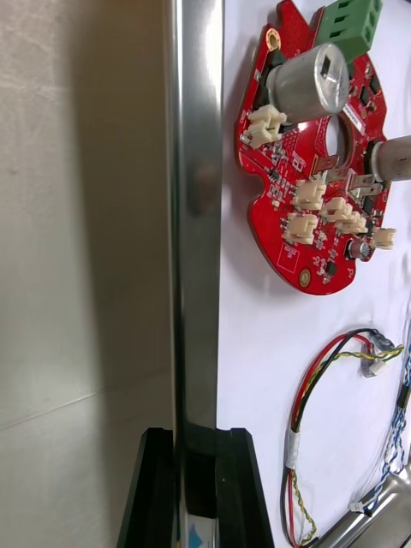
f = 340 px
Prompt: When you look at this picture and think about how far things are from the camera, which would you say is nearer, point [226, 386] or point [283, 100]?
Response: point [283, 100]

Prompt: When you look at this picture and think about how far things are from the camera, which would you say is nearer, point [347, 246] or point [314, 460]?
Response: point [347, 246]

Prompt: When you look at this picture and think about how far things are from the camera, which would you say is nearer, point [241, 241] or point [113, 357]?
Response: point [113, 357]

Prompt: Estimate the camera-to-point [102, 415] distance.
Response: about 11.9 cm

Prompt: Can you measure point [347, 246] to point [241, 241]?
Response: about 5.8 cm

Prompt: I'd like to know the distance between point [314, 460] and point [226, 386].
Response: about 11.7 cm

